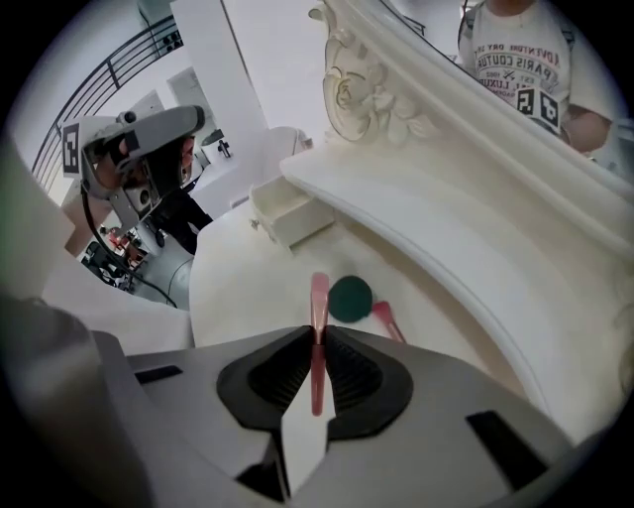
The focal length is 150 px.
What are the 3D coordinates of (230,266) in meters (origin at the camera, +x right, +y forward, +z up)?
(-0.174, 0.267, -0.027)

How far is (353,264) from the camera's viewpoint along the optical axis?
0.211m

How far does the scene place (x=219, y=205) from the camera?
88.2 cm

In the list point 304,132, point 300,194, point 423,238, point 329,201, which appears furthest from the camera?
point 304,132

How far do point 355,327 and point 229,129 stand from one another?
1.061 m

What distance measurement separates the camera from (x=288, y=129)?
0.479 metres

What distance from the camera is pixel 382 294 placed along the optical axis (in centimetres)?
17.7

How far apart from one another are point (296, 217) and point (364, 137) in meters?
0.174

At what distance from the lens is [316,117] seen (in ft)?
1.089

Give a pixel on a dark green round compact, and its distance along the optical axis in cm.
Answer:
(349, 298), 17.3 cm

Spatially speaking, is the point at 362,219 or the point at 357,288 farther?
the point at 357,288

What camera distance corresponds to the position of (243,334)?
0.597 ft

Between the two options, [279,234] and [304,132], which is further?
[304,132]

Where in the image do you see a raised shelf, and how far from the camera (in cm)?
(396, 209), 13.1 cm

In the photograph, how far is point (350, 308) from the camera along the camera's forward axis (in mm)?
168

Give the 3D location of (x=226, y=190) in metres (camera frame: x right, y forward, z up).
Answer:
(-0.604, 0.842, 0.409)

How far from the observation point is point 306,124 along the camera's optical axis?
1.283ft

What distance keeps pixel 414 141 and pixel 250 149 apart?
94.5 cm

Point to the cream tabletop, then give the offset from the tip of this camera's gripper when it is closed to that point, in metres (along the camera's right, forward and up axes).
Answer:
(239, 287), offset (-0.128, 0.125, -0.005)

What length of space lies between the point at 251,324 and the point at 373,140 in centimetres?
33.5

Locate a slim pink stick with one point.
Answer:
(319, 298)

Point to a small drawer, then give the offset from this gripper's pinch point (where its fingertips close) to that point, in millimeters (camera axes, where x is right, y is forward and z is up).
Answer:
[292, 217], offset (-31, 102, 103)
